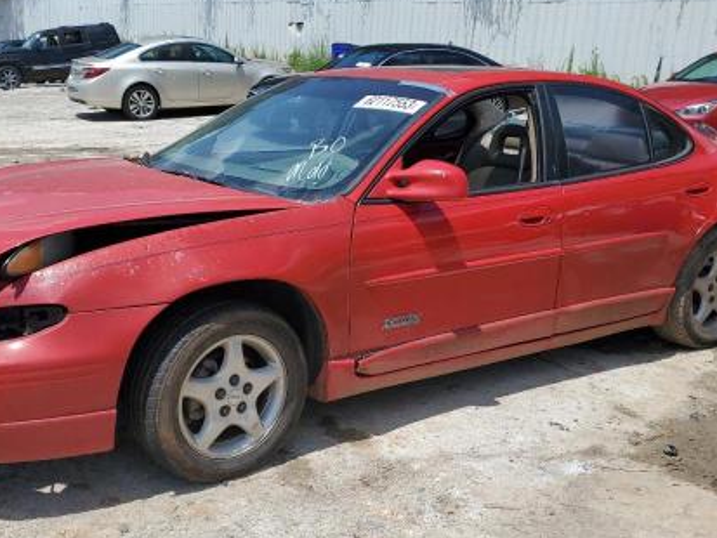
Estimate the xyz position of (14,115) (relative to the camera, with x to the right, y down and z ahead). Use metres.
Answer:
(-6.66, -2.98, 18.91)

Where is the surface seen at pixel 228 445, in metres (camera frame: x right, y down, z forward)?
(-0.52, 0.70, 3.89)

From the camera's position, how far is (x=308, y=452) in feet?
13.8

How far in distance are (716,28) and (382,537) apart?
655 inches

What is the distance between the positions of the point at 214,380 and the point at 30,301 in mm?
777

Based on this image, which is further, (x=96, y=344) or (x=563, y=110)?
(x=563, y=110)

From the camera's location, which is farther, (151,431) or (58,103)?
(58,103)

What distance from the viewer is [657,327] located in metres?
5.53

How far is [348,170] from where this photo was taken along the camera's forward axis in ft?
13.9

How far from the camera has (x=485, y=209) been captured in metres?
4.48

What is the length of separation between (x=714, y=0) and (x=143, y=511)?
56.1ft

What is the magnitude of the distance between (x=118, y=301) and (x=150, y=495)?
0.83 m

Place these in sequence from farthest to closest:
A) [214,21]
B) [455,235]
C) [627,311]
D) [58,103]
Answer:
[214,21]
[58,103]
[627,311]
[455,235]

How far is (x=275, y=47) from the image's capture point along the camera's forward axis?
1126 inches

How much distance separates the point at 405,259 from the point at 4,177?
1865 mm

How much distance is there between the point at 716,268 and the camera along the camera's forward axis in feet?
18.5

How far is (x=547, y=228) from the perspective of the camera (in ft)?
15.4

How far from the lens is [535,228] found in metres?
4.64

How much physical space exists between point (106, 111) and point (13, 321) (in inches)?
677

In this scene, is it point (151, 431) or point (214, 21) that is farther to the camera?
point (214, 21)

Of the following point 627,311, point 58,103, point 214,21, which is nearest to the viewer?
point 627,311

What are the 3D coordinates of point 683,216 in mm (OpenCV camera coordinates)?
(1708, -278, 5282)

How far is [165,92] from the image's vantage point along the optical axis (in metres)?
18.5
